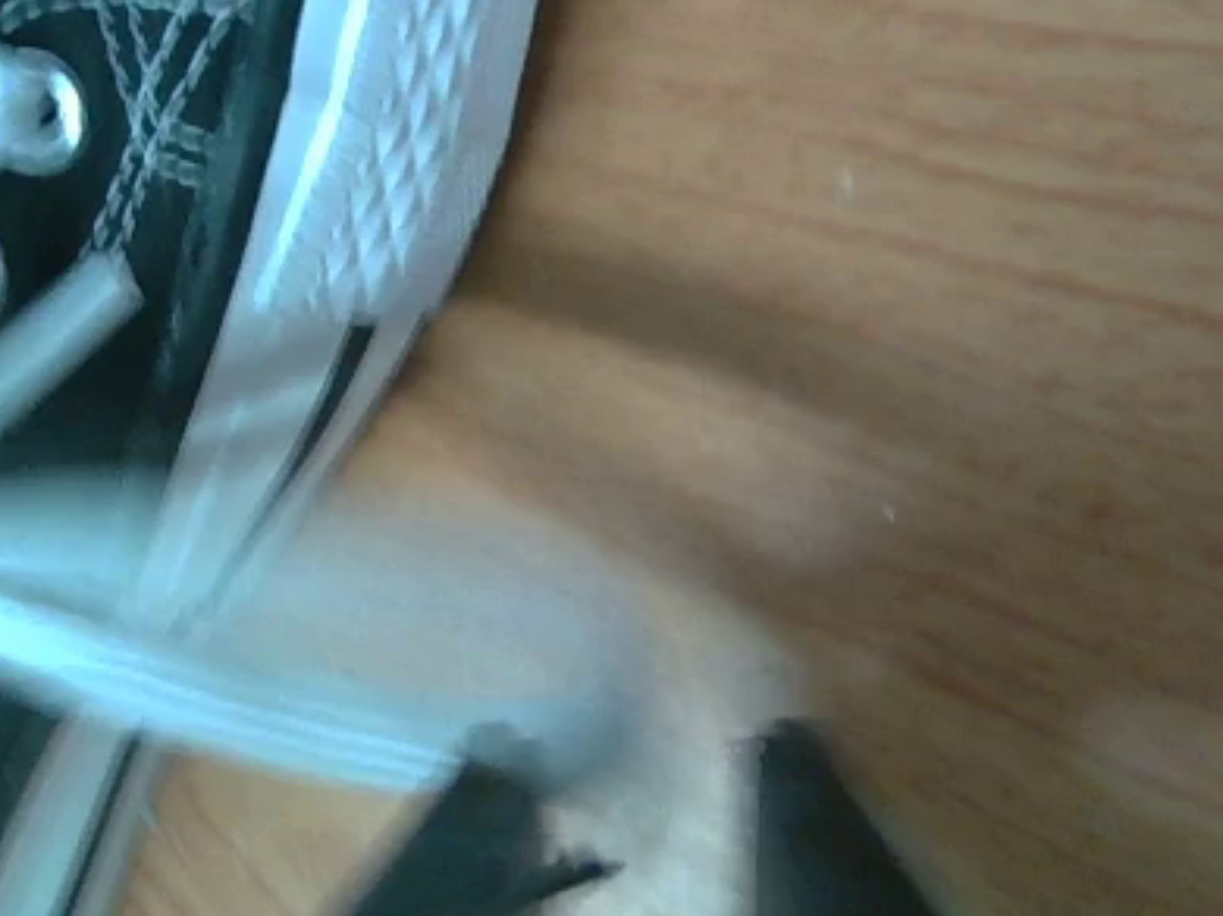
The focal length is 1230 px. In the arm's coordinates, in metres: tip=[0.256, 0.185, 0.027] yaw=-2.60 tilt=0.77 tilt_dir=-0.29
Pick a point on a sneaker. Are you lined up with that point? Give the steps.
Sneaker: pixel (152, 123)
Going straight down, the gripper lands at: (765, 738)
Gap right in the picture ~ -0.041 m
Gap up in the picture ~ 0.054 m
Picture right, in the arm's axes = (cos(yaw), sin(yaw)) = (cos(-2.60), sin(-2.60)) = (-0.857, -0.516)
Picture up, in the arm's axes = (-sin(yaw), cos(yaw)) = (0.516, -0.857)
Move = gap right * picture right + gap up * picture up = -0.041 * (-0.857, -0.516) + 0.054 * (0.516, -0.857) = (0.063, -0.025) m
New position = tip + move = (0.256, 0.185) + (0.063, -0.025) = (0.319, 0.160) m
Length of the move = sqrt(0.063**2 + (-0.025)**2) = 0.068 m
Lined up (within 0.02 m)? 0.068 >= 0.02, so no
